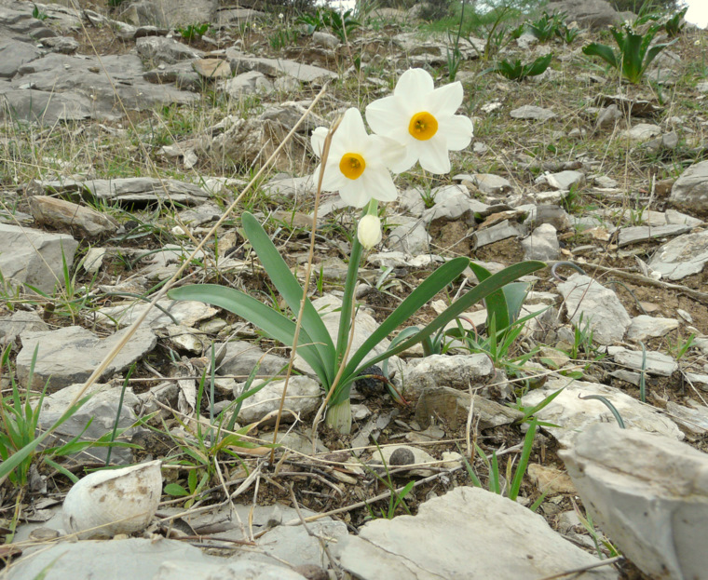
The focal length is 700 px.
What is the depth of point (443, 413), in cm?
30.5
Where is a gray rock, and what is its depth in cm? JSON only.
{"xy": [592, 409], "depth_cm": 30.8}
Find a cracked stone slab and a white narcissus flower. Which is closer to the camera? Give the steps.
Cracked stone slab: pixel (76, 356), depth ≈ 32.0 cm
White narcissus flower: pixel (422, 121), depth ≈ 25.7 cm
Compare the depths: 25.7 < 32.0
Closer: white narcissus flower
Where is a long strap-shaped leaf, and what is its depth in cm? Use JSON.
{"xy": [443, 318], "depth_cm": 27.4}
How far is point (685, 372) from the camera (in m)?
0.362
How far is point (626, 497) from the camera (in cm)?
17.5
